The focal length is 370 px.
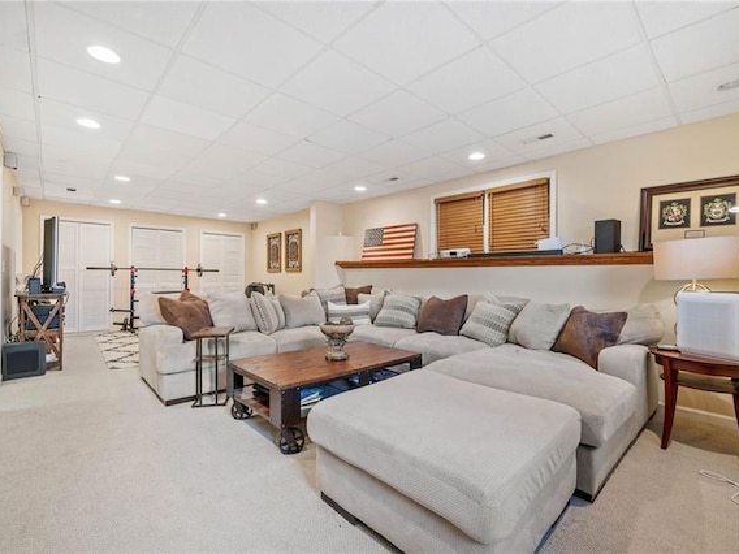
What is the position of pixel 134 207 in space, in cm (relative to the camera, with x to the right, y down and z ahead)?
(-459, -136, 721)

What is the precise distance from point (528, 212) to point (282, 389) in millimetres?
3351

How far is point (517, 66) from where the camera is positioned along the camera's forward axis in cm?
230

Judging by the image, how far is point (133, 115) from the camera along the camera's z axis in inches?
118

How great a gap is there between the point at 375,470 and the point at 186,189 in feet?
17.7

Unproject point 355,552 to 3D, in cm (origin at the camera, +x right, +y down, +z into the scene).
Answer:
(-6, 112, 151)

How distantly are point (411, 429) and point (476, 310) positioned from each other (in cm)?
246

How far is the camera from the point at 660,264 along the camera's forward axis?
2718 millimetres

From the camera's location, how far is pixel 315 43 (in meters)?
2.06

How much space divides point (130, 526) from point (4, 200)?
15.3 ft

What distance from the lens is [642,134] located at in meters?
3.36

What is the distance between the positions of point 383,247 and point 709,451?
4.21 metres

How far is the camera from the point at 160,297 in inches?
144

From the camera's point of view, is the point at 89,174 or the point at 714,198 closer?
the point at 714,198

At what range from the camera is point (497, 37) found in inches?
79.3

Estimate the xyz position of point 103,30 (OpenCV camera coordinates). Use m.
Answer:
(-1.41, -1.31, 1.95)

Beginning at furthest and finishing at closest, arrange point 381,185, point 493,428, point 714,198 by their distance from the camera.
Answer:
point 381,185, point 714,198, point 493,428

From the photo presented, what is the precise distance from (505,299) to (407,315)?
1.10m

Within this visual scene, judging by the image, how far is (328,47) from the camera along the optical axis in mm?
2096

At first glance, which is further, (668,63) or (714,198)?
(714,198)

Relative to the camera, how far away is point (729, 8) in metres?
1.80

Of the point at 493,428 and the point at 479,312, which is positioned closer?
the point at 493,428

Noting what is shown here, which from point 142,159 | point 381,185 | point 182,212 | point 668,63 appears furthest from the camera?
point 182,212
